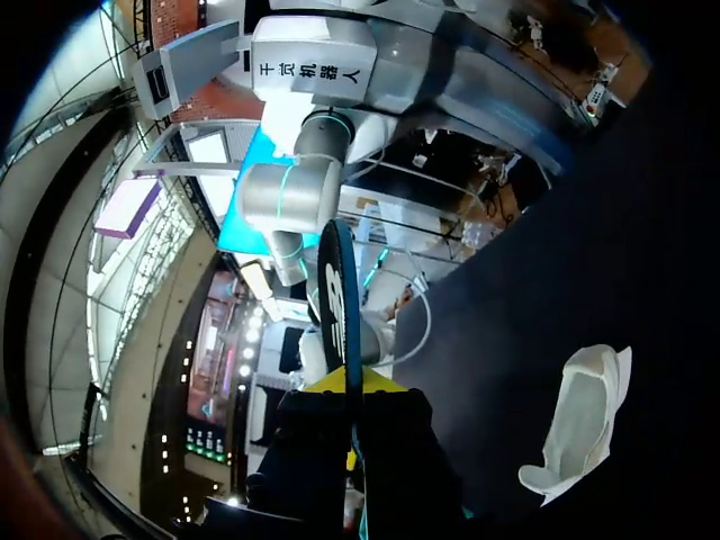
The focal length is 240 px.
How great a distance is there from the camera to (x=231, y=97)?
1.63 meters

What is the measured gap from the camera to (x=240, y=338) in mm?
6002

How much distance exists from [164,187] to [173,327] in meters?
3.40

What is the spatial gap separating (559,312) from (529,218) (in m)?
0.20

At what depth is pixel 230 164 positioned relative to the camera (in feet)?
5.70

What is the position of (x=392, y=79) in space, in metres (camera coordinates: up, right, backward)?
(0.352, 0.061, -0.316)

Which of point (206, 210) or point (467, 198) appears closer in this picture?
point (467, 198)

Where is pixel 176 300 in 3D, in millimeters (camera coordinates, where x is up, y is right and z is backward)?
(-634, -4564, -4684)

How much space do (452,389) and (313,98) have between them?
0.75m

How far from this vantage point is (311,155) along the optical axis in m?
0.40

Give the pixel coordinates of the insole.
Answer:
(341, 297)

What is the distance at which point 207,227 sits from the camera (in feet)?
17.62

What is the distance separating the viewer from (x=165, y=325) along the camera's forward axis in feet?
14.13

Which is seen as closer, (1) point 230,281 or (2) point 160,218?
(2) point 160,218

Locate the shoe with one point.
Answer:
(578, 422)

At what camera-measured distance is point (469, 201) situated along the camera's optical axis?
6.158ft

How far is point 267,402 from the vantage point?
5526mm

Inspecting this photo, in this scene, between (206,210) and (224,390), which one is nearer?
(206,210)

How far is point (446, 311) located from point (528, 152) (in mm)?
598
